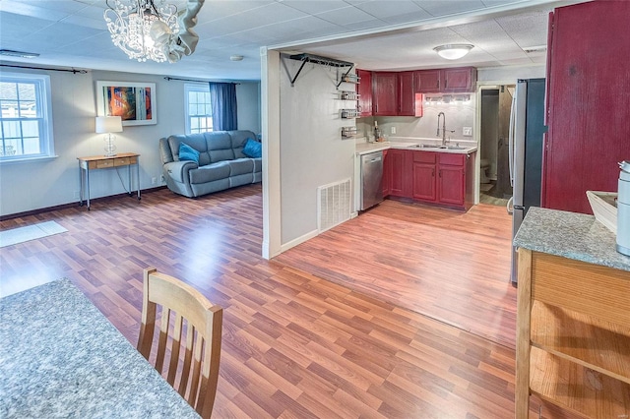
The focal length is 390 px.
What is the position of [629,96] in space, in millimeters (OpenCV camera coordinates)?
(1586, -568, 1954)

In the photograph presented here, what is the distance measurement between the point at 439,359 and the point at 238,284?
5.82ft

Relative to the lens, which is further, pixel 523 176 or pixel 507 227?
pixel 507 227

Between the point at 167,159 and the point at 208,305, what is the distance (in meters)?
6.49

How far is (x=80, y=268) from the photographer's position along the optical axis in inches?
147

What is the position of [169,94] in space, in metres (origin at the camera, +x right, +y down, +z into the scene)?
(-2.73, -2.15, 7.28)

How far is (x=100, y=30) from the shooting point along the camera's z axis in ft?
10.5

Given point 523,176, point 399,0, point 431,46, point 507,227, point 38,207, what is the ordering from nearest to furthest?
point 399,0, point 523,176, point 431,46, point 507,227, point 38,207

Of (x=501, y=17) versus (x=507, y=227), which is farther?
(x=507, y=227)

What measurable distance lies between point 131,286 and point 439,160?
439cm

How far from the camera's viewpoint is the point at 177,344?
121 centimetres

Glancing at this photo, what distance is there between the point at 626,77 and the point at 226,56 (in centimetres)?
384

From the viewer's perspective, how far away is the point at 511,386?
207 centimetres

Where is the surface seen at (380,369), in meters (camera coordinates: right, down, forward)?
(0.38, 0.92, 2.24)

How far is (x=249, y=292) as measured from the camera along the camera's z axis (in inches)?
127

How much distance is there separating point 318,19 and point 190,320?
229 centimetres

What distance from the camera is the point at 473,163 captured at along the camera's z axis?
5953mm

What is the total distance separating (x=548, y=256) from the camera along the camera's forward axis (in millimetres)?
1360

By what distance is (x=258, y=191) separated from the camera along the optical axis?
7.25 meters

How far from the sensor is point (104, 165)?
6086mm

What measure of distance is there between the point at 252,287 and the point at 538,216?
91.5 inches

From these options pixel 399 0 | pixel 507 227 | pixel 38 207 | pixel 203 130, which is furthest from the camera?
pixel 203 130

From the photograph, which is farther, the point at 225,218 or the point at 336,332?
the point at 225,218
